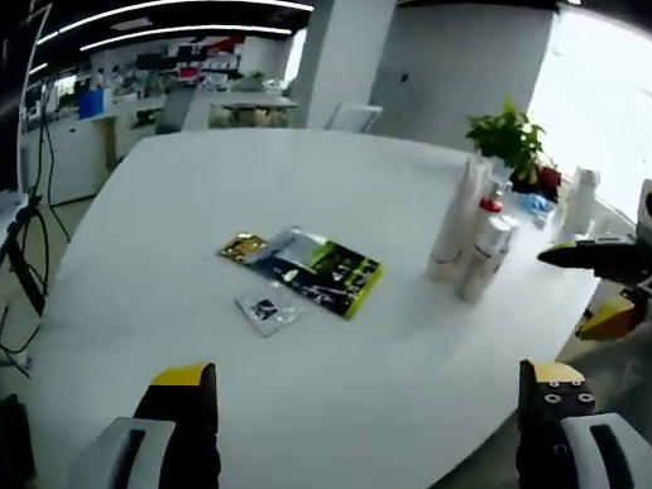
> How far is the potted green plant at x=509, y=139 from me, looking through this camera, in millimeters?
Maybe 811 mm.
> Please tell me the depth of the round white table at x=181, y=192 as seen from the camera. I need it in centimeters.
Roughly 47.7 cm.
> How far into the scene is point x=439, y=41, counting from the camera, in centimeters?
It's about 222.1 cm away.
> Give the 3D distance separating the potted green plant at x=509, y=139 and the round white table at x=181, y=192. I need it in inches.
That's roughly 43.4 in.
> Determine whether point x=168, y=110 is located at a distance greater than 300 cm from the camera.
no
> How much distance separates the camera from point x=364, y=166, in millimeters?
Close to 768 mm.
